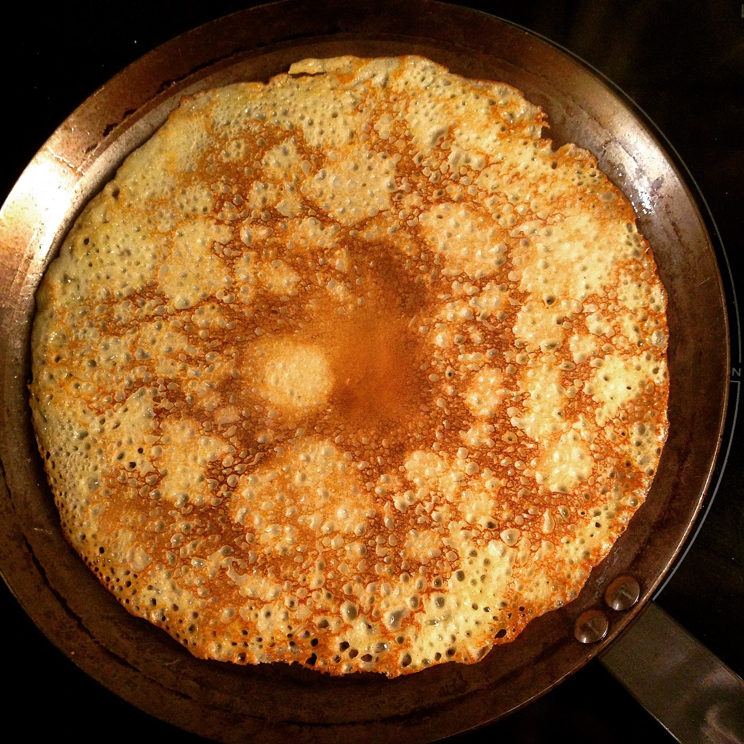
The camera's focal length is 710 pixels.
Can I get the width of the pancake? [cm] The pancake: about 21.5 cm.
